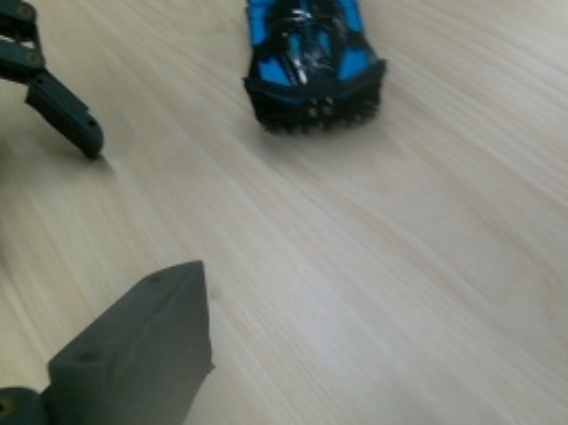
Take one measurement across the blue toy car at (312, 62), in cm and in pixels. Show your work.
Physical size ~ 6.7 cm
Edge pixels: (249, 62), (384, 62)
Size in the image = 384 - 249 = 135 px
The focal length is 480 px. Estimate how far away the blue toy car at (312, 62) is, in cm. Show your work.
Distance = focal length * physical size / size in the image = 480 * 6.7 / 135 = 23.8 cm
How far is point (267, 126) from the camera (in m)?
0.242
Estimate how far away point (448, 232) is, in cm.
20.6
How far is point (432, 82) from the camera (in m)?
0.265
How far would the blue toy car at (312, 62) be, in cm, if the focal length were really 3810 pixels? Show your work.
Distance = focal length * physical size / size in the image = 3810 * 6.7 / 135 = 189.1 cm
